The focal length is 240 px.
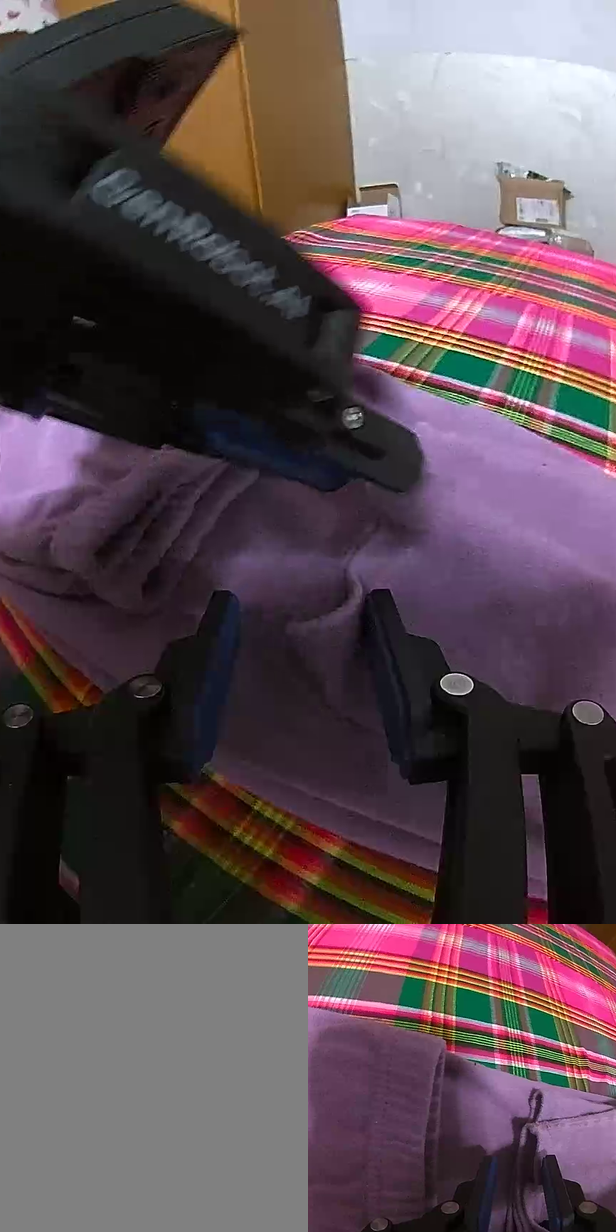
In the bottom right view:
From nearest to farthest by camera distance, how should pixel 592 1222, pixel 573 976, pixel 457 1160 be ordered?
pixel 592 1222
pixel 457 1160
pixel 573 976

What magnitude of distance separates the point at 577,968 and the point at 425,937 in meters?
0.257

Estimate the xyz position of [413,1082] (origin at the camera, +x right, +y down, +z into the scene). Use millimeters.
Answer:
(-23, 2, 109)

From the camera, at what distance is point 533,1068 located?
0.649ft

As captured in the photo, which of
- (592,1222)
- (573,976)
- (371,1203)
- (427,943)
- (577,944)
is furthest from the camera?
(577,944)

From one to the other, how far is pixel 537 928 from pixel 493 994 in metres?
0.255

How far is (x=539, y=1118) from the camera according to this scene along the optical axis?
14.3 centimetres

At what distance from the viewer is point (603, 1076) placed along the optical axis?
0.231 metres

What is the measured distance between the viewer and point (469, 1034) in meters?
0.191

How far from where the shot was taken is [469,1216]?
0.237ft

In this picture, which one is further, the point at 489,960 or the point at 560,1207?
the point at 489,960

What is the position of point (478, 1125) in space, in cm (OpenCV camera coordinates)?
(0.9, 2.7, 13.4)

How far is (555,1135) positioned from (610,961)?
554 mm

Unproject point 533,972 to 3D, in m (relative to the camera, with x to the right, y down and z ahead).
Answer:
(0.083, -0.135, 0.270)

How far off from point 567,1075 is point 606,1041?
0.371 feet

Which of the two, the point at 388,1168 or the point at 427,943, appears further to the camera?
the point at 427,943

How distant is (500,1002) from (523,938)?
17.4 centimetres

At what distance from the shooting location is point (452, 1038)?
0.602 ft

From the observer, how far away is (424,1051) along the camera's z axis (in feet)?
0.363

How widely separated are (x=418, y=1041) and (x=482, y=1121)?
2.33 inches

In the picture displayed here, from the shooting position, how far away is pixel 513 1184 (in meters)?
0.128

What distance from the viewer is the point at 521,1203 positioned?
122 millimetres
